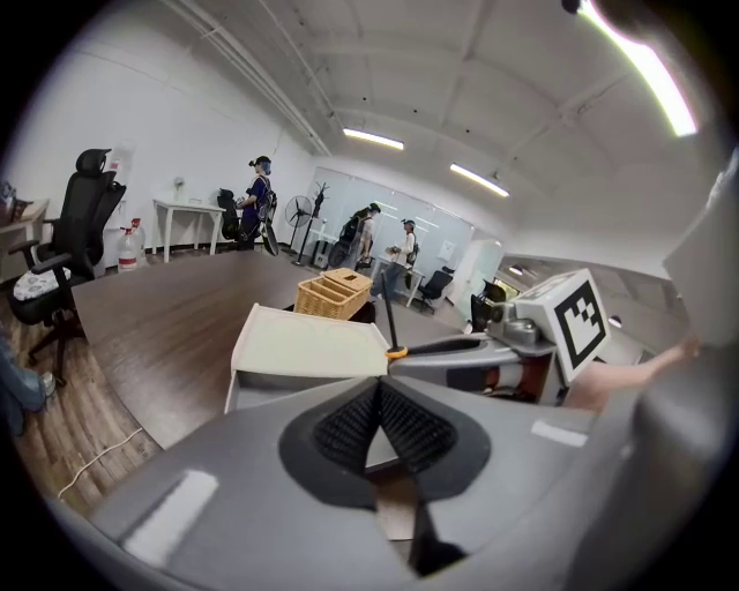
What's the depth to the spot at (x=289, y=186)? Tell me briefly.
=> Around 354 centimeters.
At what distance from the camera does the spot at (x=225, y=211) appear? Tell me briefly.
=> Roughly 210 centimeters from the viewpoint.
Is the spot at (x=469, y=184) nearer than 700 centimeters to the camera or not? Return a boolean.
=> true
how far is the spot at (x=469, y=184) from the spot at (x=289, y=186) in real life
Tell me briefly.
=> About 426 centimeters.
